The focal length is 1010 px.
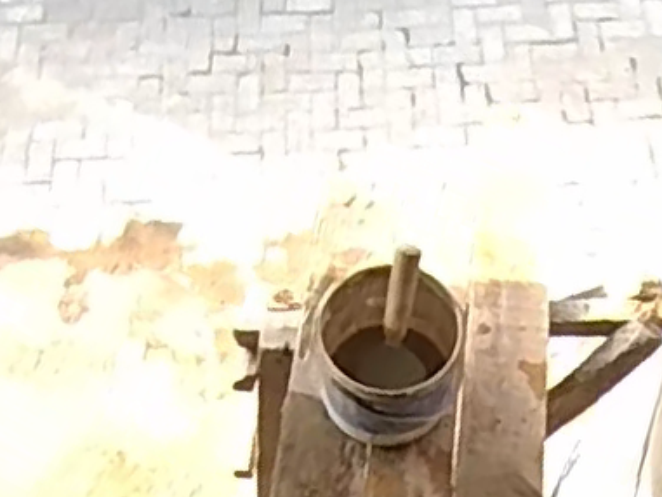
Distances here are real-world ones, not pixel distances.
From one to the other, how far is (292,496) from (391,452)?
141mm

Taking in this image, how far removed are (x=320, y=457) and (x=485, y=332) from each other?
0.287m

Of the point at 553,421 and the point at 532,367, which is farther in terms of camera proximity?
the point at 553,421

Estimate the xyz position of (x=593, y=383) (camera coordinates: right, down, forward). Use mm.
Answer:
(401, 206, 1513)

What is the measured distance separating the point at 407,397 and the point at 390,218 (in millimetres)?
402

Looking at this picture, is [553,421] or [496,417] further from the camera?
[553,421]

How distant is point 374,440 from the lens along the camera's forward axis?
1333mm

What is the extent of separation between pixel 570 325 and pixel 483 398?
0.221 metres

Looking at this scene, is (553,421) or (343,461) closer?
(343,461)

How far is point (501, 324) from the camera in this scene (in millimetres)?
1403

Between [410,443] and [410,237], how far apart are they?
34.2 cm

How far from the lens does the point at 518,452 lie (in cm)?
132.4

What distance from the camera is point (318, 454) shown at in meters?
1.339

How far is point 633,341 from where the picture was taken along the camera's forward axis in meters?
1.448

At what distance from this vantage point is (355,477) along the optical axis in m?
1.325

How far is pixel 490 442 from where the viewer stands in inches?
52.60

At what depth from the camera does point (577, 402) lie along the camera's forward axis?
1542 millimetres

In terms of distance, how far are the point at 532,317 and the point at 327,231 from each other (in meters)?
0.338

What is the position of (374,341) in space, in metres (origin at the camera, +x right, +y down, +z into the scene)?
(0.059, 0.125, 1.352)

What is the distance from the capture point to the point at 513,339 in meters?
1.395

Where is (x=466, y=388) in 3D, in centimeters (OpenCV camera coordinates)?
(18.6, 19.2, 136.9)
